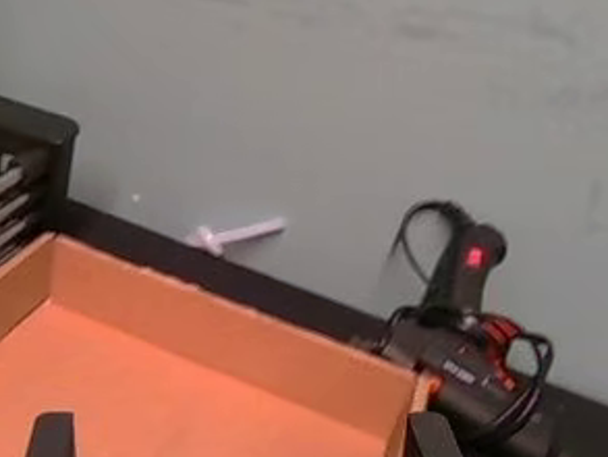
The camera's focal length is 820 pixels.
What depth does the camera see the point at (455,171) at?
45.5 cm
Which of the brown box at (148,453) and the point at (596,248) is the camera farther from?
the point at (596,248)
How far apart, point to point, are the point at (596,248) and the brown box at (148,453)?
25.5 cm
Depth to the point at (389,354), please.
39.9 cm
